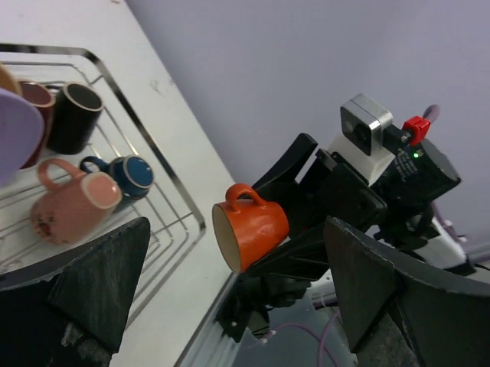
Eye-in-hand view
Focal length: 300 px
Q1. Toward which side of the frame must the orange cup at pixel (250, 227) be moved to get to the black cup at pixel (79, 106)? Say left or right. Answer in JSON.
A1. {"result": "left"}

Q2. Is the orange cup at pixel (250, 227) too wide for the fingers, given they open to 100 mm? Answer in JSON.
A2. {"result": false}

Q3. is the orange cup at pixel (250, 227) down or up from the blue cup at pixel (130, 171) in the frame
Answer in JSON.
A3. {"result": "down"}

